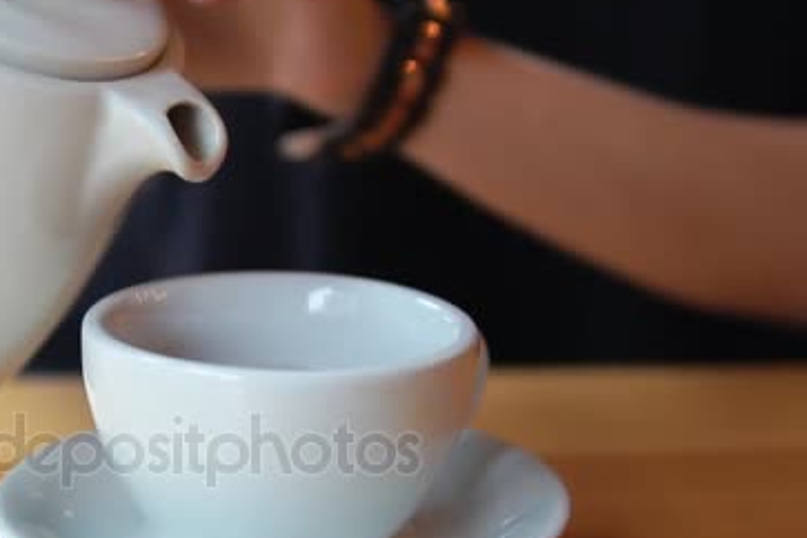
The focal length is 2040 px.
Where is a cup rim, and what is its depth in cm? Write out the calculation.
Pixel: (405, 365)
Opposite edges: (81, 325), (481, 339)
Size in pixels = sqrt((481 - 81)^2 + (339 - 325)^2) = 400 px
Actual size ≈ 10.2 cm
Distance = focal length * actual size / size in pixels = 2040 * 10.2 / 400 = 52.0 cm
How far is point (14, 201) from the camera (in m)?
0.496
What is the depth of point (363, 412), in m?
0.483
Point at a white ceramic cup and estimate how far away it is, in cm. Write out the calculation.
Pixel: (279, 412)
Opposite edges: (92, 407), (474, 407)
Size in pixels = 474 - 92 = 382 px
Actual size ≈ 9.5 cm
Distance = focal length * actual size / size in pixels = 2040 * 9.5 / 382 = 50.7 cm
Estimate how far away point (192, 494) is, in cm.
50.5
